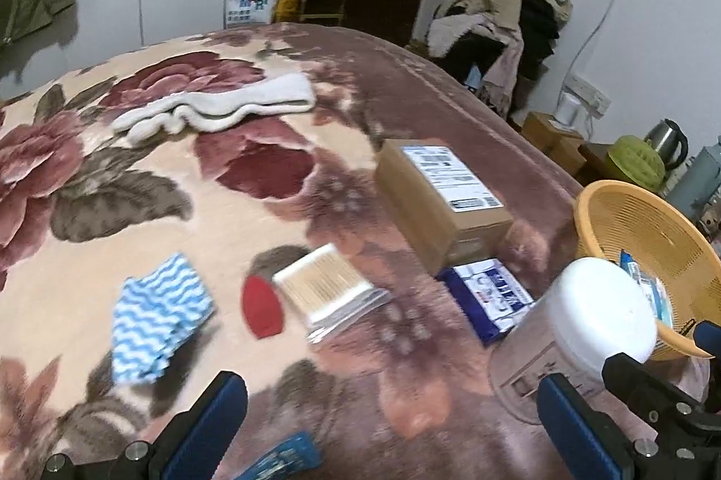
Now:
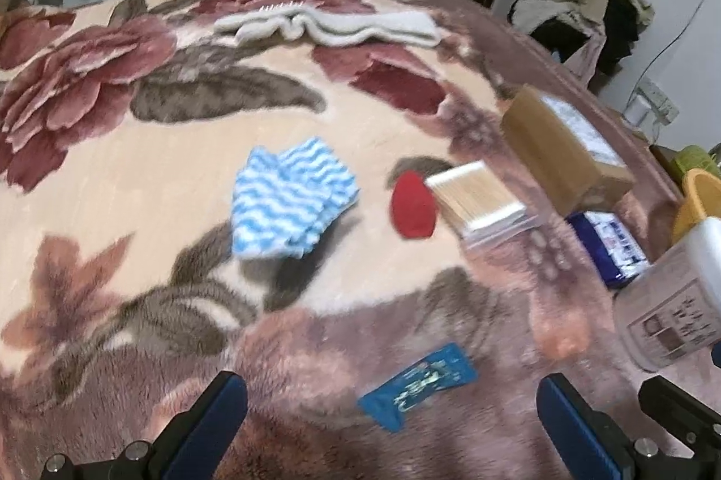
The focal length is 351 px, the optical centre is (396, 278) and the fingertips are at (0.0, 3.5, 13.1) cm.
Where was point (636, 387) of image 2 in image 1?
[514, 447]
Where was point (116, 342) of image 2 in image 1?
[59, 447]
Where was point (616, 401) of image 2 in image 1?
[478, 471]
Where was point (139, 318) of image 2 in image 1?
[71, 428]
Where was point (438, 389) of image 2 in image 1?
[291, 473]
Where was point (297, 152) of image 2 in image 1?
[164, 272]
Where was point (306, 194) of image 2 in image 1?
[159, 322]
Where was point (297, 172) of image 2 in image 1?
[161, 293]
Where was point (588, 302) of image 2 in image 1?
[451, 369]
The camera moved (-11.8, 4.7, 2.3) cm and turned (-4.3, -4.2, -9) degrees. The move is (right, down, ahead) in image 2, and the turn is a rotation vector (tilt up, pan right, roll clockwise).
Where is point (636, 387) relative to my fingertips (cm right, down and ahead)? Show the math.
Match in image 1: (514, 447)
Lens distortion: too large to triangulate
Depth: about 25.4 cm
Right of the camera: about 22.0 cm
Down from the camera: about 10.0 cm
Offset = (right, down, depth) - fingertips = (22.0, 10.0, 25.4) - (0.0, 3.5, 13.1) = (22.0, 6.5, 12.3) cm
Between the fingers? no
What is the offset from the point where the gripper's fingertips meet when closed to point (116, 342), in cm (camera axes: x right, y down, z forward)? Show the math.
Match in image 1: (59, 447)
Lens distortion: too large to triangulate
Depth: about 18.3 cm
Right of the camera: about -19.5 cm
Down from the camera: about 4.5 cm
Offset = (right, down, depth) - fingertips = (-19.5, 4.5, 18.3) - (0.0, 3.5, 13.1) = (-19.5, 1.0, 5.2) cm
Between the fingers? no
